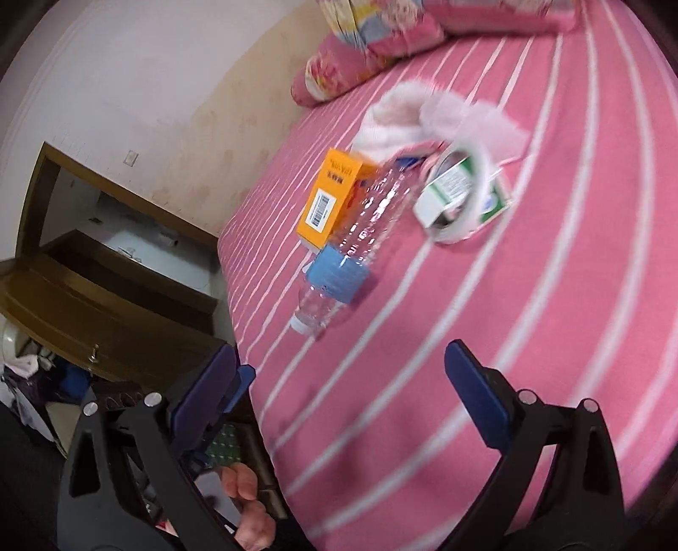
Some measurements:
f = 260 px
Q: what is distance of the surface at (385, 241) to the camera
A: 30.8 cm.
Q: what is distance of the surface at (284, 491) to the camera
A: 24.0 cm.
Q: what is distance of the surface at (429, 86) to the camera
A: 21.9 cm.
